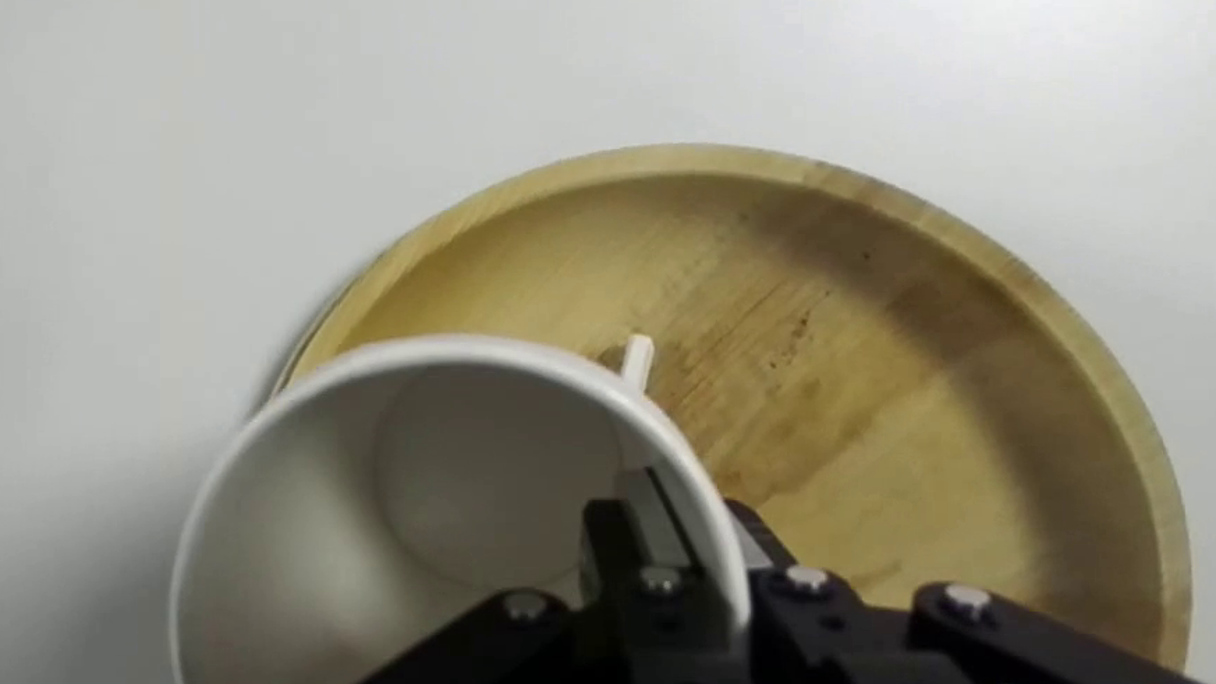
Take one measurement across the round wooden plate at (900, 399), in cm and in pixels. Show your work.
Actual size ≈ 20.5 cm
Edge pixels: (421, 226), (1178, 501)
Apparent size = √((1178 − 421)² + (501 − 226)²) = 805 px
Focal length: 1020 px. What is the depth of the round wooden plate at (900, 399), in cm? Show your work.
Distance from the camera = focal length × actual size / apparent size = 1020 × 20.5 / 805 = 26.0 cm
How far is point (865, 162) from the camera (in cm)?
31.0
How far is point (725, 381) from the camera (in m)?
0.28
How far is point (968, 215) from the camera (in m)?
0.31
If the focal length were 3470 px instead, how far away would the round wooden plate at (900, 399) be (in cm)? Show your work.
Distance from the camera = focal length × actual size / apparent size = 3470 × 20.5 / 805 = 88.4 cm
